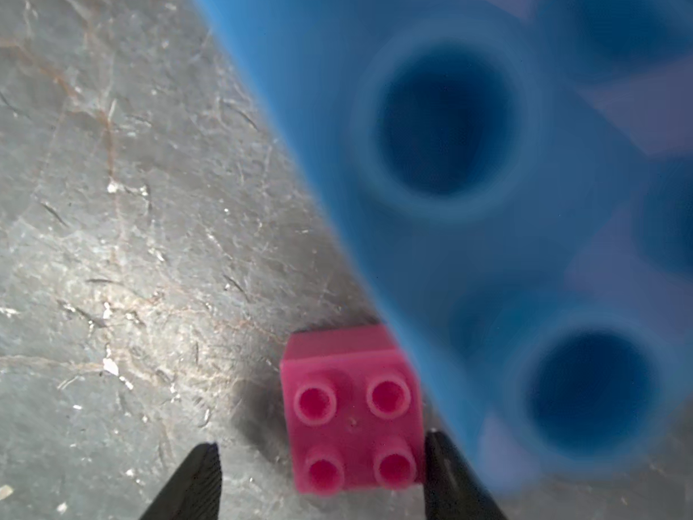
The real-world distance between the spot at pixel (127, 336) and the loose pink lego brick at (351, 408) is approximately 6.7cm.
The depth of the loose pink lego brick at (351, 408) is 8.8cm.
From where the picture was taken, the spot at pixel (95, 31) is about 9.4cm away.
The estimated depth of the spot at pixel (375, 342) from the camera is 9.4cm.
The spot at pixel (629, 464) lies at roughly 11.5cm from the camera.
